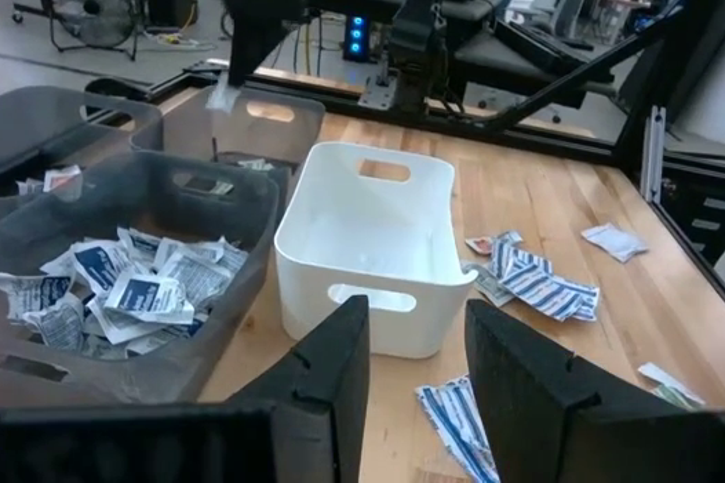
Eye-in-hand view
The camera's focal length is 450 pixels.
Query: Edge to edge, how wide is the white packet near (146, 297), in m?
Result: Roughly 0.046 m.
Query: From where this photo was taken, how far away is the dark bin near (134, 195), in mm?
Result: Its depth is about 361 mm.
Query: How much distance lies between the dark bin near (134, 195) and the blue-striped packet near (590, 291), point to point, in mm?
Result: roughly 382 mm
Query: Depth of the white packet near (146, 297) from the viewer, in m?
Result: Looks like 0.270 m.
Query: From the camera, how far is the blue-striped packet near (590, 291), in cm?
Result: 36.7 cm, roughly.
